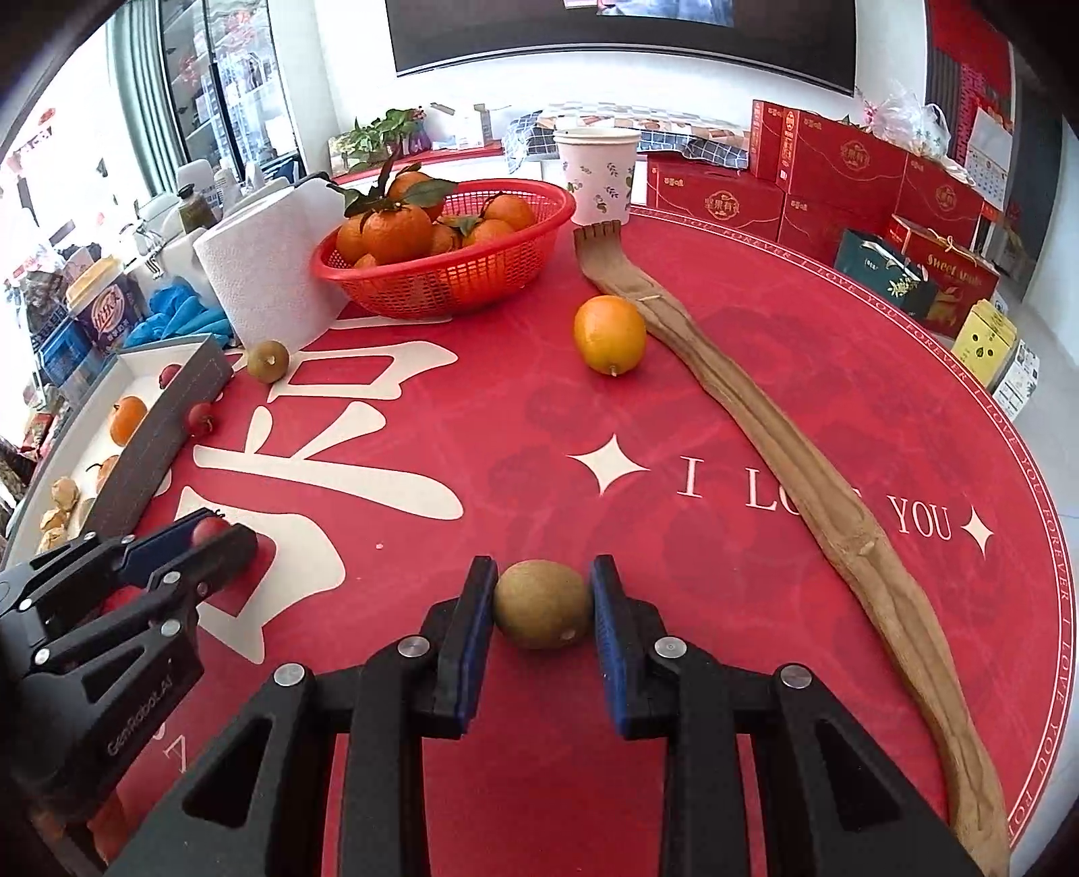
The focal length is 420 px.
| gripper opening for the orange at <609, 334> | 3.2 centimeters |
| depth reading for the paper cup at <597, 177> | 26.9 centimeters |
